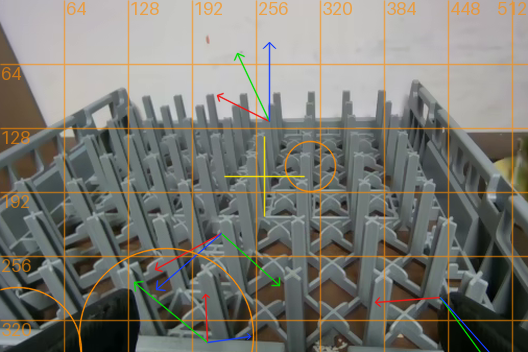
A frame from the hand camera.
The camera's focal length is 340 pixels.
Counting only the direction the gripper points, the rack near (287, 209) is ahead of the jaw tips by 26.9 cm.
